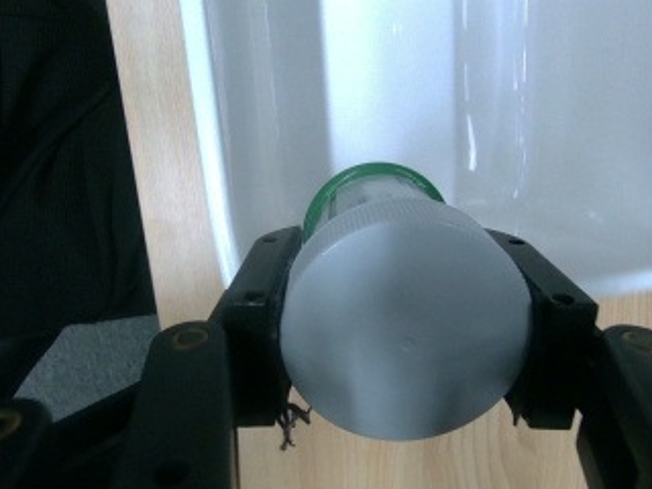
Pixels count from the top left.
z offset point (x=324, y=90) from point (x=579, y=304) ... 18.6 centimeters
dist point (x=557, y=166) to point (x=300, y=202) ... 16.4 centimeters
larger camera distance point (x=292, y=86) or point (x=390, y=410) ... point (x=292, y=86)
measured depth of point (x=300, y=202) ... 27.3 centimeters
depth reading for point (x=557, y=166) ... 27.4 centimeters
point (x=314, y=102) camera distance ... 26.0 centimeters
